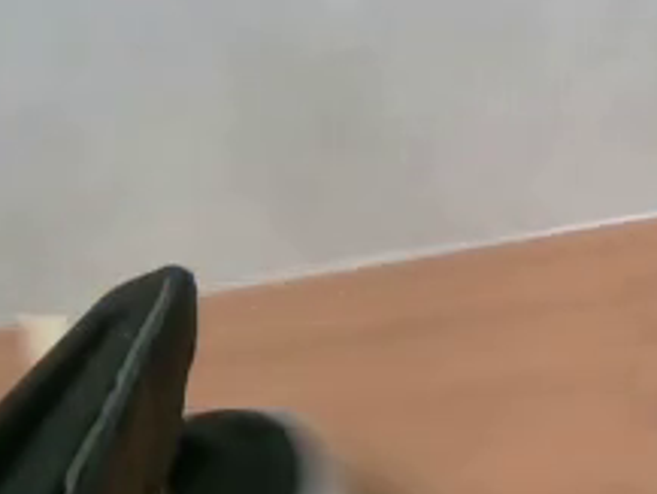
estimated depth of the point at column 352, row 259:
100.0 cm
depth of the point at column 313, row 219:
98.5 cm
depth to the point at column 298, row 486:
46.1 cm
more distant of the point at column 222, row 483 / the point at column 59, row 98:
the point at column 59, row 98
